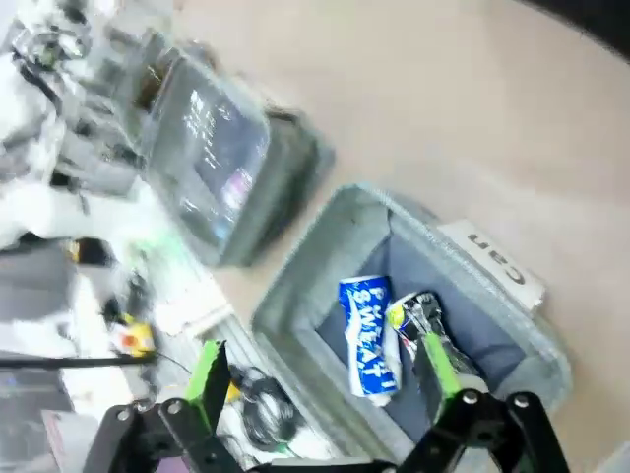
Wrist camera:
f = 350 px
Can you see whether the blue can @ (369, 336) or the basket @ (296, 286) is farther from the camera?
The basket.
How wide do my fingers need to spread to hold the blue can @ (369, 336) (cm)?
4.8 centimetres.
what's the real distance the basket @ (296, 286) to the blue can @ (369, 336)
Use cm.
11.2 centimetres.
